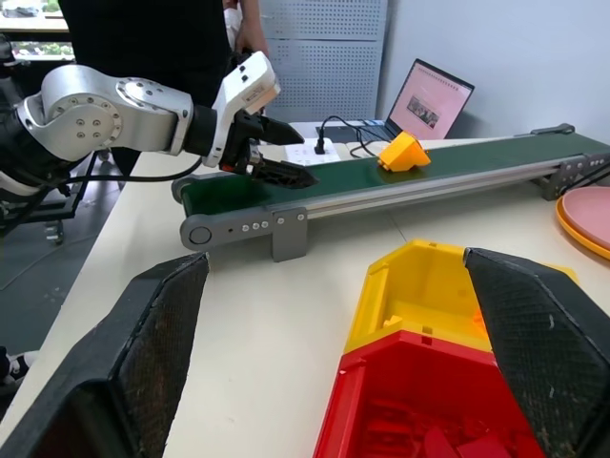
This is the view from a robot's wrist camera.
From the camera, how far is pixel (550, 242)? About 496 millimeters.
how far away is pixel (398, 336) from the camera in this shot About 250 millimeters.
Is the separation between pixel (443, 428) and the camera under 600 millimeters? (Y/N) Y.
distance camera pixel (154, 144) About 341 millimeters.
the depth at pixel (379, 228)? About 496 millimeters.
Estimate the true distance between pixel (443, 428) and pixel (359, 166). About 330 millimeters.
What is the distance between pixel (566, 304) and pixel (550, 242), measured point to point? About 514 millimeters.
